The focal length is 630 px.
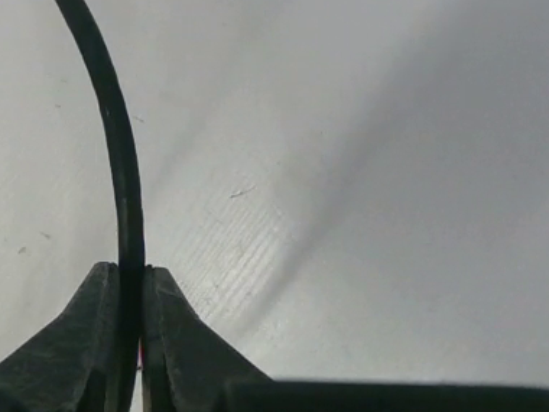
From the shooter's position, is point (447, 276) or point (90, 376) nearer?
point (90, 376)

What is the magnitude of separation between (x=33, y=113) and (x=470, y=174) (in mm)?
211

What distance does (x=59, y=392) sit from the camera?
2.77 inches

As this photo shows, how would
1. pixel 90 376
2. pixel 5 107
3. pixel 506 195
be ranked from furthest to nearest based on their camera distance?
pixel 5 107
pixel 506 195
pixel 90 376

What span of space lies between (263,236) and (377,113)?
0.075m

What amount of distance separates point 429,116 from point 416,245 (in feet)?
0.184

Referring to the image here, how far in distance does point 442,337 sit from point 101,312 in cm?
21.9

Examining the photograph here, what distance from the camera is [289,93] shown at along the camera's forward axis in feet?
0.972

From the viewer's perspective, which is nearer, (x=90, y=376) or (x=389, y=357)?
(x=90, y=376)

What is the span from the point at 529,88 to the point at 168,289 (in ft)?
0.705

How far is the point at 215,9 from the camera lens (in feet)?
0.978

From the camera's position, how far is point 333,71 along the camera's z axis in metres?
0.293

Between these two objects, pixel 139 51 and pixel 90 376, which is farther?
pixel 139 51

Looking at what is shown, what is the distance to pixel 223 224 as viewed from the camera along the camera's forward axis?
304 millimetres

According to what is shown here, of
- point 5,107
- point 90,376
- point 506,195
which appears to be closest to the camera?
point 90,376

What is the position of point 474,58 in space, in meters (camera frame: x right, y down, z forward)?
(0.082, -0.062, 0.286)

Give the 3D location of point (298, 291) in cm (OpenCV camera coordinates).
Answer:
(1.0, 4.0, 30.2)

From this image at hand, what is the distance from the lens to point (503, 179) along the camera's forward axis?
0.945 ft

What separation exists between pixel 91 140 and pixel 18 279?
0.087 m

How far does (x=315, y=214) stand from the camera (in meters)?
0.298

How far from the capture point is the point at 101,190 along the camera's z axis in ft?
1.020

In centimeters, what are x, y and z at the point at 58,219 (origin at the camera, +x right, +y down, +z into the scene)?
(-11.3, 0.7, 31.5)

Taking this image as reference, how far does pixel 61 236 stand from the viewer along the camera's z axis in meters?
0.315
